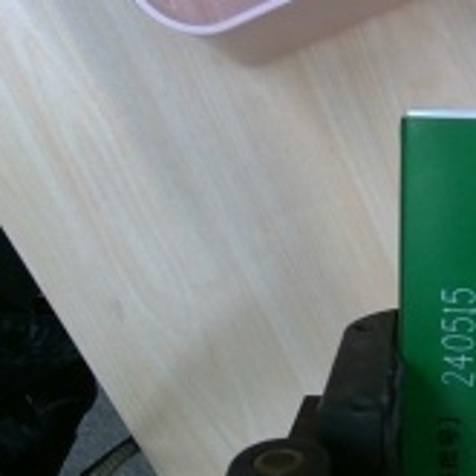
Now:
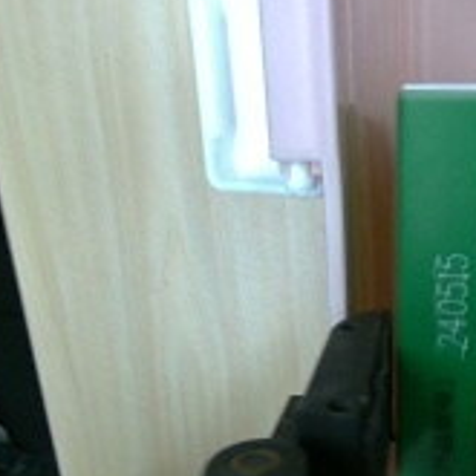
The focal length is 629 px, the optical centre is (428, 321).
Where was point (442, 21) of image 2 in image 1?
out of view
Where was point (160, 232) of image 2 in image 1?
[20, 41]
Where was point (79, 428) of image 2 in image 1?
[25, 222]
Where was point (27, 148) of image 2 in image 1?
out of view
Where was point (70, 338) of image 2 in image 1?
out of view
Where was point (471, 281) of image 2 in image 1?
moved
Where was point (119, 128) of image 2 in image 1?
out of view
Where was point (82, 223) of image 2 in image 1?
out of view
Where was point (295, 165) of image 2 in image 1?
out of view
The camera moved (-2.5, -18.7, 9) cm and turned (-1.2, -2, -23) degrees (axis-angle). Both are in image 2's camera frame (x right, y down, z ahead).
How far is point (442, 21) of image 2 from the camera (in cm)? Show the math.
In image 1: out of view, so can't triangulate
Estimated depth ~ 20.7 cm
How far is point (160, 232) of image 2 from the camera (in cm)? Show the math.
In image 1: (20, 41)
Lens distortion: too large to triangulate
Estimated depth ~ 23.3 cm
